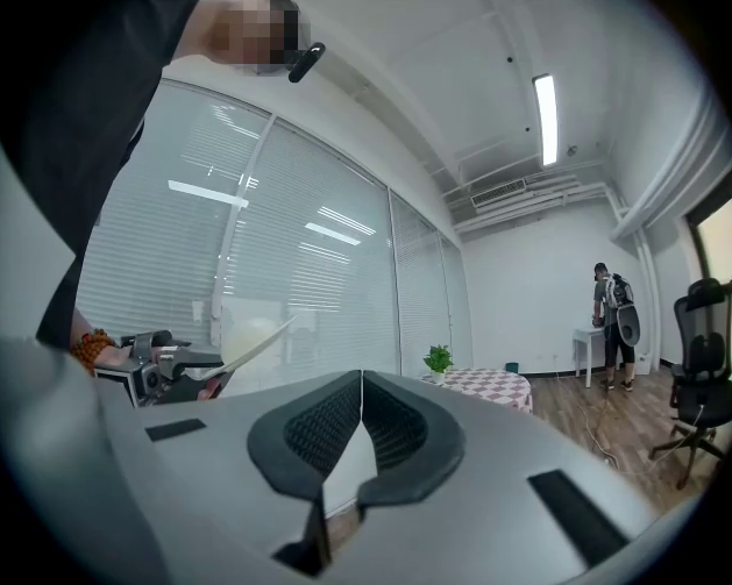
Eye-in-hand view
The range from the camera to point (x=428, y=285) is 1.76 m.
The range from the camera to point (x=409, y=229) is 1.66 m.
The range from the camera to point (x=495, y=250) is 2.80 m.
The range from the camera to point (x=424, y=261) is 1.79 m.
